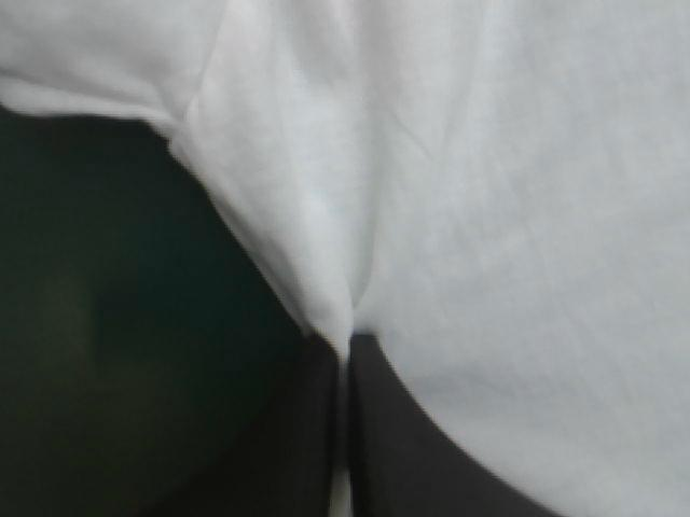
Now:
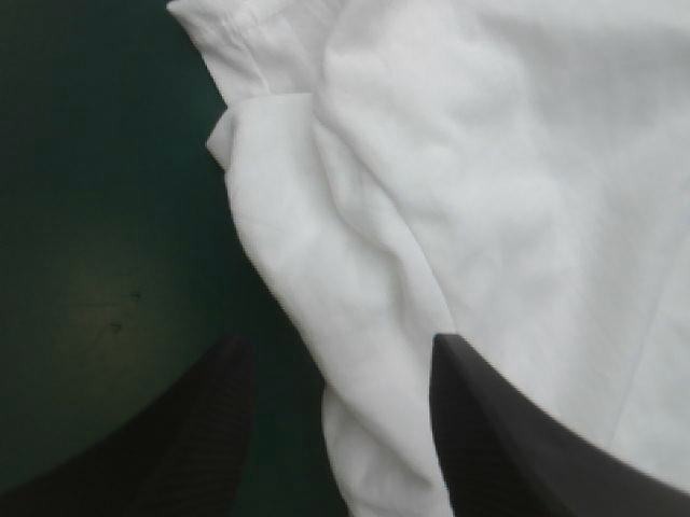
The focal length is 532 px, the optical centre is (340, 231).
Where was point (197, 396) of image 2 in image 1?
on the gripper
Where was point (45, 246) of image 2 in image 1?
out of view
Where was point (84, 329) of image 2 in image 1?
out of view
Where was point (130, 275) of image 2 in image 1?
out of view
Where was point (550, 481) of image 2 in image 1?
on the gripper
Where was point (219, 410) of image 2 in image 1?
on the gripper
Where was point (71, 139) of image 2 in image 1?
out of view
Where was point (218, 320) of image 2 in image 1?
out of view
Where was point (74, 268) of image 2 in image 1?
out of view
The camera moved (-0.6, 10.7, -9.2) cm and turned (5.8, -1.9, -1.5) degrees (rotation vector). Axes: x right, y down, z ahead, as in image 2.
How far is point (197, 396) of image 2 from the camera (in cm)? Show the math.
In image 1: it moves with the camera, so can't triangulate
Depth by eye: about 8.8 cm
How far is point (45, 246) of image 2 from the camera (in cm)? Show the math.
In image 1: out of view, so can't triangulate
Depth by eye: about 21.4 cm
